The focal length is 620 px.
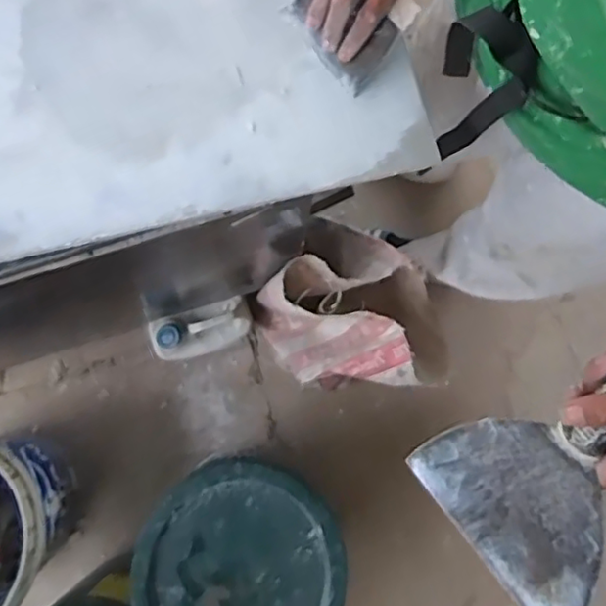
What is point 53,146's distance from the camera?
523 millimetres

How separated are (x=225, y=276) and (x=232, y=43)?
0.53 m

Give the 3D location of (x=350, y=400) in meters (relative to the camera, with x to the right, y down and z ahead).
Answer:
(0.097, 0.184, 1.302)

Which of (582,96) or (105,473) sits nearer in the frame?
(582,96)

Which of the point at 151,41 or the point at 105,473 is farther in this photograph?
the point at 105,473

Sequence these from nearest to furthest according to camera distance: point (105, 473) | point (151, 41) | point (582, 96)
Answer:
point (582, 96)
point (151, 41)
point (105, 473)

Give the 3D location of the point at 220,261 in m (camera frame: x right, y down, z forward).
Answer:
(-0.136, -0.076, 1.029)

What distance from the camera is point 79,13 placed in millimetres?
541

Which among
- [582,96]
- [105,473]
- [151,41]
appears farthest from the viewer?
[105,473]

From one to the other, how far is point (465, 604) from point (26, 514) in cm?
80.6

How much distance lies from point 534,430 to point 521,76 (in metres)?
0.26

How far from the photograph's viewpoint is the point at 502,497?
47.2cm

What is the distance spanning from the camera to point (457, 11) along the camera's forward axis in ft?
1.88

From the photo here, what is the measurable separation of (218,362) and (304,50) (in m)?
0.83

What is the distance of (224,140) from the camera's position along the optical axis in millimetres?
534

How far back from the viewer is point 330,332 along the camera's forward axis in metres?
1.06

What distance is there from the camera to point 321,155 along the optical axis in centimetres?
54.0

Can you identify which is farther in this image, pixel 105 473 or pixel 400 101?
pixel 105 473

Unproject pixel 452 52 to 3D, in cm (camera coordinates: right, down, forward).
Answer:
(13.8, -23.1, 53.6)

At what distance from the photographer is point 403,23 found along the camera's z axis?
1.686 feet

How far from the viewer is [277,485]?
3.230 ft

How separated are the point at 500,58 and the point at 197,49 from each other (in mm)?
273

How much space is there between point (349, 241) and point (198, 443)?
530 mm
